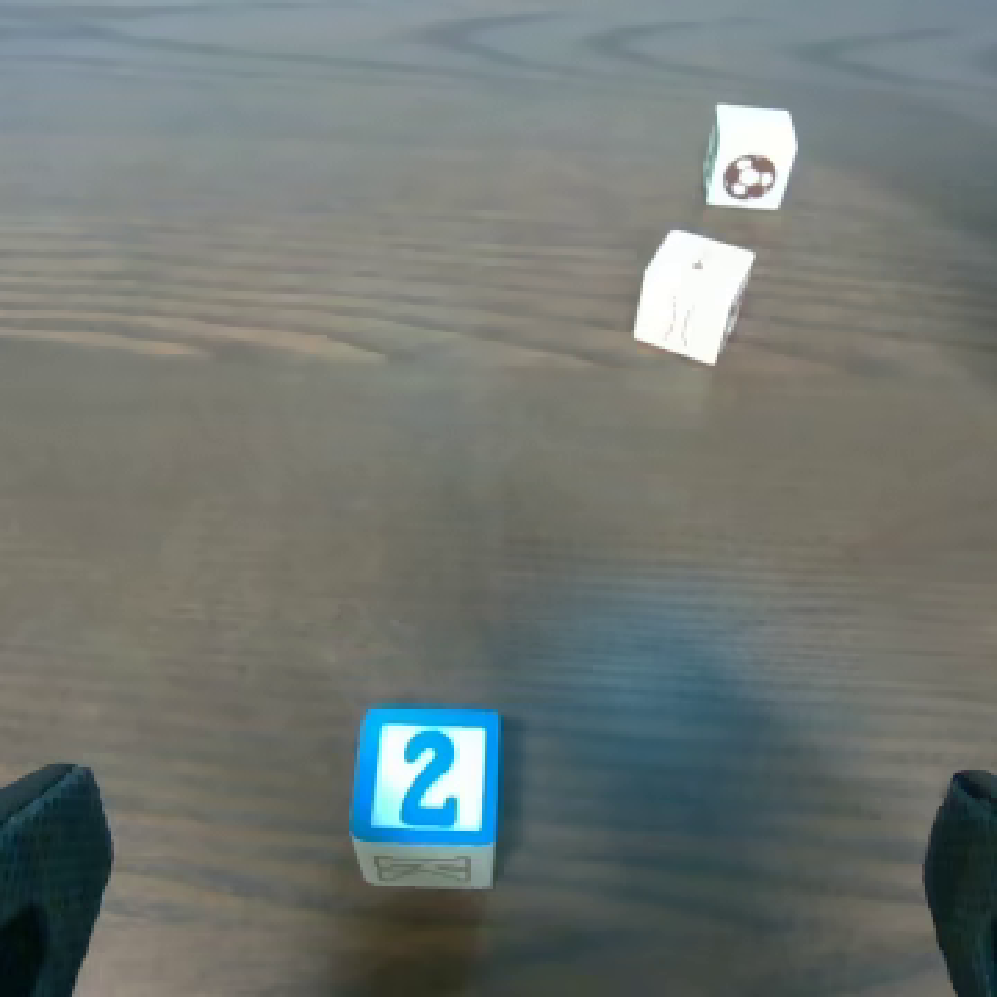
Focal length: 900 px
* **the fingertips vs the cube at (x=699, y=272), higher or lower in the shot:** lower
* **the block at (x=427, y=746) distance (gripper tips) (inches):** 4
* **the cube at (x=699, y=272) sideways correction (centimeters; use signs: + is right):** 6
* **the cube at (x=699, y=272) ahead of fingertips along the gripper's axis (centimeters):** 23
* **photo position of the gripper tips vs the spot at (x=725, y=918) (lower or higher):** higher
